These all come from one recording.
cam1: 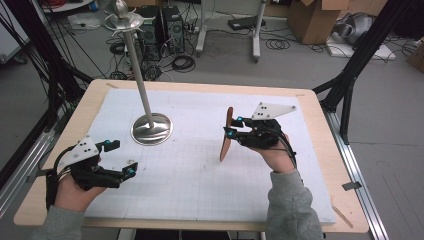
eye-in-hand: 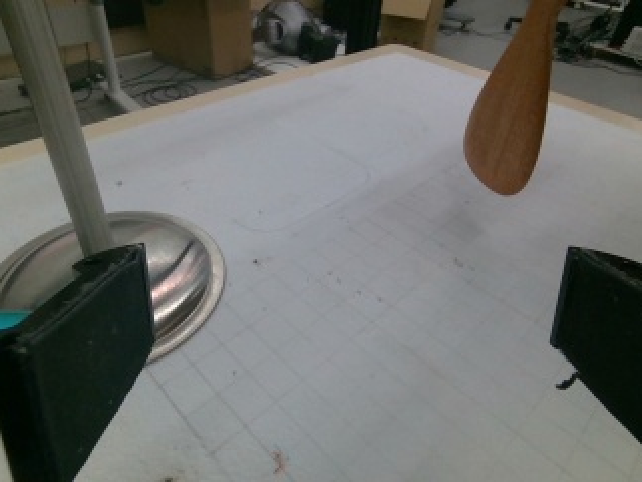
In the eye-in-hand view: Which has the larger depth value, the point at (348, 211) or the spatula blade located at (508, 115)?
My answer is the point at (348, 211).
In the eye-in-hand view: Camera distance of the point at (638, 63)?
The depth is 2860mm.
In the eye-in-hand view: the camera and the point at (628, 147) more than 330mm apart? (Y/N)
Y
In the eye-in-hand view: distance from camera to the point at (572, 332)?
Close to 84mm.
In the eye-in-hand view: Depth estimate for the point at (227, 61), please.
Around 2138mm.
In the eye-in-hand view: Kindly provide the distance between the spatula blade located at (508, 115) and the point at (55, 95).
Best guess: 263mm.
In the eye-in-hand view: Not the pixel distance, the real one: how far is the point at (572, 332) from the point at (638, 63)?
My estimate is 3624mm.
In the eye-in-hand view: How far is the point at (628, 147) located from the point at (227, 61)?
Around 1990mm.
